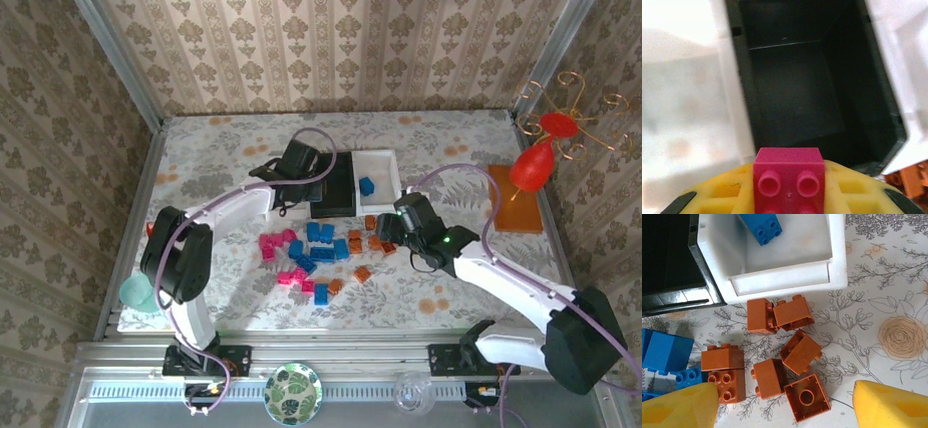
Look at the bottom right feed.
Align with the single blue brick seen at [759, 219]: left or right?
left
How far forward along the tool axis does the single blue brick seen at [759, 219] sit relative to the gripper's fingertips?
17.2 centimetres
